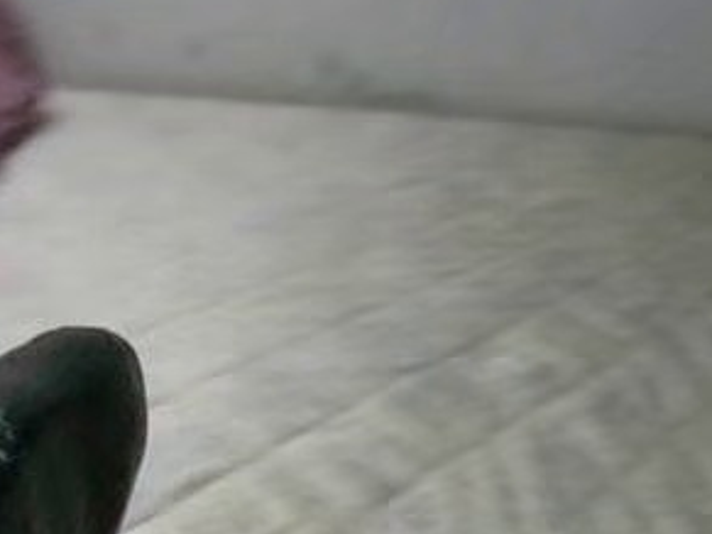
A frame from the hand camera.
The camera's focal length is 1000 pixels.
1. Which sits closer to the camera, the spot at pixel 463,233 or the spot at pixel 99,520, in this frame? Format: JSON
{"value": "spot at pixel 99,520"}
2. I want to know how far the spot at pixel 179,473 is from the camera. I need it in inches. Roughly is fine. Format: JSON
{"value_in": 27}
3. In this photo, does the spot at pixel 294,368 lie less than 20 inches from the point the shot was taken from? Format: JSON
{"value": false}
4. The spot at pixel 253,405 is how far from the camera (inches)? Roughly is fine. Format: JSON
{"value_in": 30}
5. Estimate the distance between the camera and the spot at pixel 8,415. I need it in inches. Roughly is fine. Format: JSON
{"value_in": 3}
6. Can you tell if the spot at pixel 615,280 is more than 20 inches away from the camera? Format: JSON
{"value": true}
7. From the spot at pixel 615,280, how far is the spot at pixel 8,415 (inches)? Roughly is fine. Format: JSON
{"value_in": 38}
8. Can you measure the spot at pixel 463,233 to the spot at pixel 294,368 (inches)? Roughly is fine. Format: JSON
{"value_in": 12}
